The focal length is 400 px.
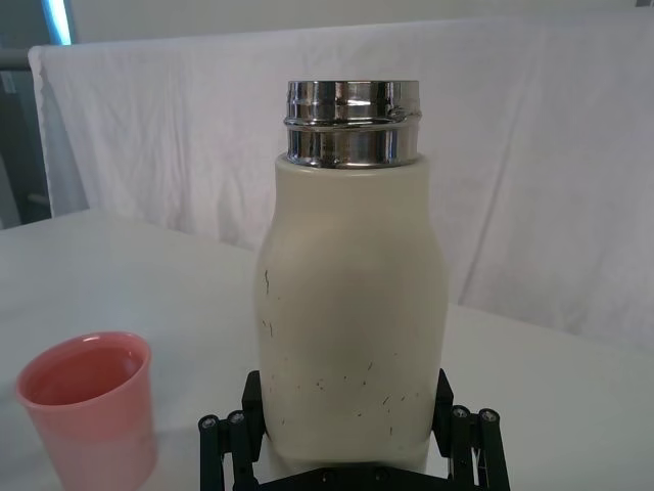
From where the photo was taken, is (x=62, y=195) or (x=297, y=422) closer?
(x=297, y=422)

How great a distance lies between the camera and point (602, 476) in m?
0.261

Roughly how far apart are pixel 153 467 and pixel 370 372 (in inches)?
8.41

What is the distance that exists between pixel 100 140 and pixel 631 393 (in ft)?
3.077

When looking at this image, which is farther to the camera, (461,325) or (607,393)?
(461,325)

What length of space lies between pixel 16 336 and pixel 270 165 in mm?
385

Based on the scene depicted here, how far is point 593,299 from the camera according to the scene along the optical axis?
1.478 feet

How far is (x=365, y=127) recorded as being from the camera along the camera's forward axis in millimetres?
105

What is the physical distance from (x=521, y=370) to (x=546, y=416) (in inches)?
2.20

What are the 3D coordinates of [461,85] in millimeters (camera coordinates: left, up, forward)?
(-148, 188, 451)

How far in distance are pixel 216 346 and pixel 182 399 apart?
73 millimetres

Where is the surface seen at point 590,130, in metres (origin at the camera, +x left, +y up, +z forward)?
(-0.264, 0.123, 0.404)

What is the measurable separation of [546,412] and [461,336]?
0.114 m

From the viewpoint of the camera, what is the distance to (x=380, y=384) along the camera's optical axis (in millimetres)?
126

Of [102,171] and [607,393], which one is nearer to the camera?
[607,393]

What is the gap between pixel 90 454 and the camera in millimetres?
217

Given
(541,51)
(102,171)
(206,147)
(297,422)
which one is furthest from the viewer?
(102,171)

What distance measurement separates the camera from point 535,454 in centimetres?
27.6

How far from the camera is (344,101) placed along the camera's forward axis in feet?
0.341

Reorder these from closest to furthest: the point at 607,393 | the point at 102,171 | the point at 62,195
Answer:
the point at 607,393 < the point at 102,171 < the point at 62,195

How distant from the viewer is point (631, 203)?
1.332 feet

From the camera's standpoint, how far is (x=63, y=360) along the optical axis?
0.243m

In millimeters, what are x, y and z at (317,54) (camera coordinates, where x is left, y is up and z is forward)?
(17, 262, 532)
